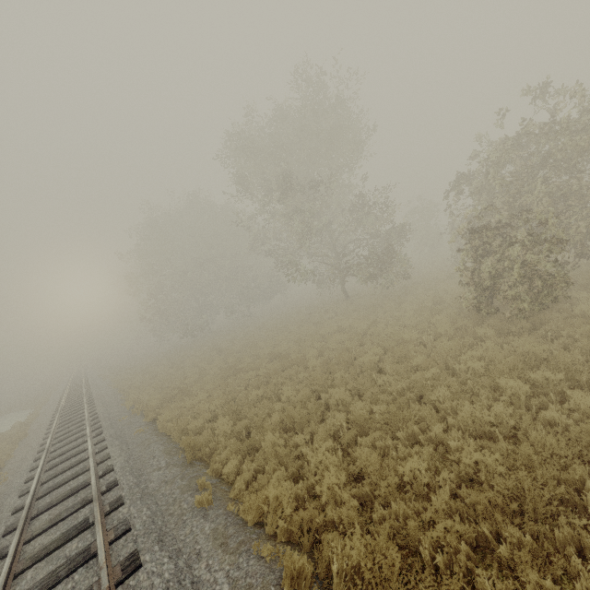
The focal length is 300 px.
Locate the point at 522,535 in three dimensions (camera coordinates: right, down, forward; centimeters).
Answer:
(276, 292, 359)

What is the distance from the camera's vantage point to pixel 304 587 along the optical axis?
12.5ft

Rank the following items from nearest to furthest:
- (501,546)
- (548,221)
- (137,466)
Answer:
(501,546) → (548,221) → (137,466)

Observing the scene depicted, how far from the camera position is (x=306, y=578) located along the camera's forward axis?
3.84 m

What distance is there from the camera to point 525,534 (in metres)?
3.81

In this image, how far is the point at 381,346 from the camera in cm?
1177

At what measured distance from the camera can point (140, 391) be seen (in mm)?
18906

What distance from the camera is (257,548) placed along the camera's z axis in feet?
15.1

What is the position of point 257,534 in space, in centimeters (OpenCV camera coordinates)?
(-63, 406, 501)

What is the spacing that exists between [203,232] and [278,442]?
3303 centimetres

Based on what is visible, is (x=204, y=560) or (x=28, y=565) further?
(x=28, y=565)

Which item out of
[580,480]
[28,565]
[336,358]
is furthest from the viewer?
[336,358]

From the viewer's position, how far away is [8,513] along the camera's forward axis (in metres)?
8.45

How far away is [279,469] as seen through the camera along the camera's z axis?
6684 mm

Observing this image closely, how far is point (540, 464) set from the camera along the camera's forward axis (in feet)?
15.4

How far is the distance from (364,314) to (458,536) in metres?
15.3

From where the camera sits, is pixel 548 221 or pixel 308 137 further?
pixel 308 137

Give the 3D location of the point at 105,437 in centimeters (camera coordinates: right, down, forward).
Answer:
(-773, 581, 1203)

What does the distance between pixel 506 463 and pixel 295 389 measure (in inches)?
291

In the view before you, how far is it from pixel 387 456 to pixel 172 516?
4582mm

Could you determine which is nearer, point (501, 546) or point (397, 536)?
point (501, 546)

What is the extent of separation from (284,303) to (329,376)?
32.0 meters

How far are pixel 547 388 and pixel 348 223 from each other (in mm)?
17325
